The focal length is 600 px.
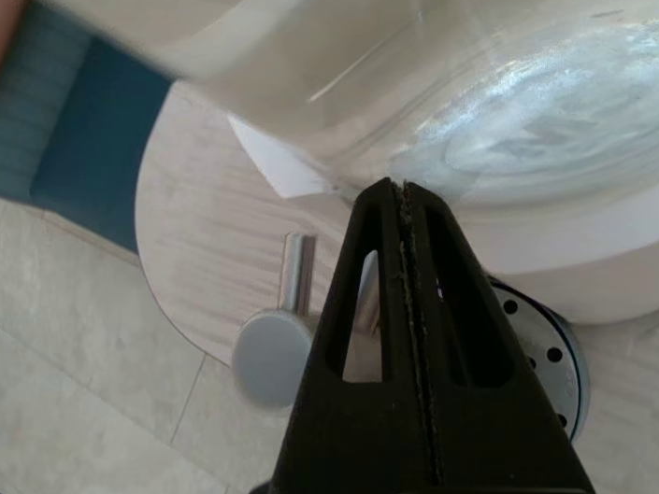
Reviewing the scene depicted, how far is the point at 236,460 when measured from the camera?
136.3 cm

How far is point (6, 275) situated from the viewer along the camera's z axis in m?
1.939

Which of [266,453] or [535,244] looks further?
[266,453]

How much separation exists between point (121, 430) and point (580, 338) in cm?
145.4

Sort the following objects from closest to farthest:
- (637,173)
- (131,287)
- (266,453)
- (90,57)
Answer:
(637,173), (90,57), (266,453), (131,287)

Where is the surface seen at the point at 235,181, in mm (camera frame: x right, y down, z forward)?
(-77, -53, 486)

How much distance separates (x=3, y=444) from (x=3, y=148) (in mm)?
1137

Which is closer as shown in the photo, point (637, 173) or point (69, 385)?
point (637, 173)

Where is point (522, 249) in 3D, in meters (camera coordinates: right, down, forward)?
(0.048, 0.001, 0.148)

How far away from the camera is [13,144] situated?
1.055 meters

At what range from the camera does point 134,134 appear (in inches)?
38.89

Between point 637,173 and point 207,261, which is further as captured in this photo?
point 207,261

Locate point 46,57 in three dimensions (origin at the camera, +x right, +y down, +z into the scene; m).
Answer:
(-0.505, -0.338, 1.058)

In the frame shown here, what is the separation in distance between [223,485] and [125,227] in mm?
700

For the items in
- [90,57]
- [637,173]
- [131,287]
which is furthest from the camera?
[131,287]

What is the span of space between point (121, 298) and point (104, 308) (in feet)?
0.231

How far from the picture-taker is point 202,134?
51.2cm

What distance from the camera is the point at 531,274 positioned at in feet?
0.487

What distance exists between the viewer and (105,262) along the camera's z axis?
1712 mm

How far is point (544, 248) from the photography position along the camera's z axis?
14.5cm

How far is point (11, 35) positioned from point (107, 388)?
95.5 centimetres

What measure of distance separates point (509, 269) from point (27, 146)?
1.112m

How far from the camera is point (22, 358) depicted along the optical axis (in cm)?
181.6
